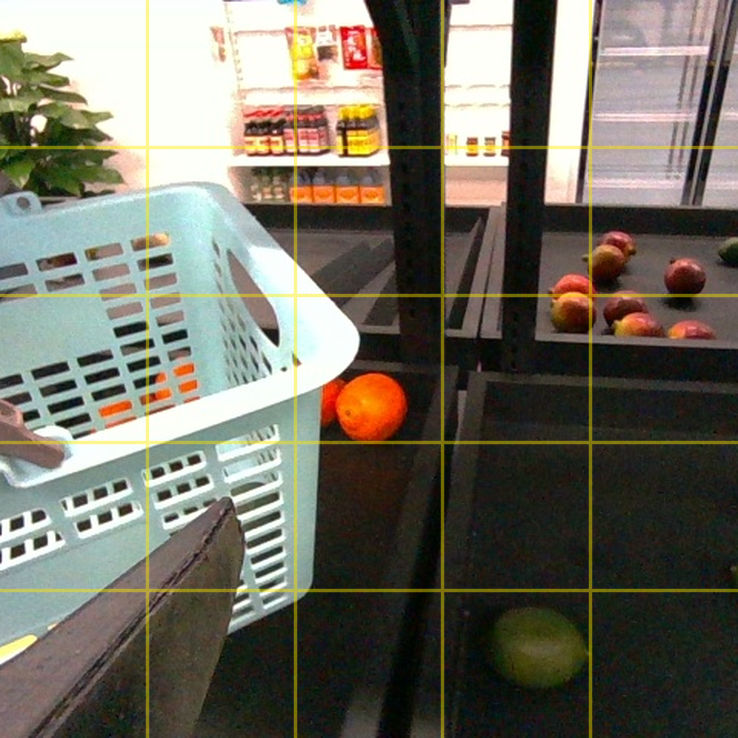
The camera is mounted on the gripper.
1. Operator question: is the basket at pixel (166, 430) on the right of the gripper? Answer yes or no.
no
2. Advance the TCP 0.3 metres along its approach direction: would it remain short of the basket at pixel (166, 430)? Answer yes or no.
no
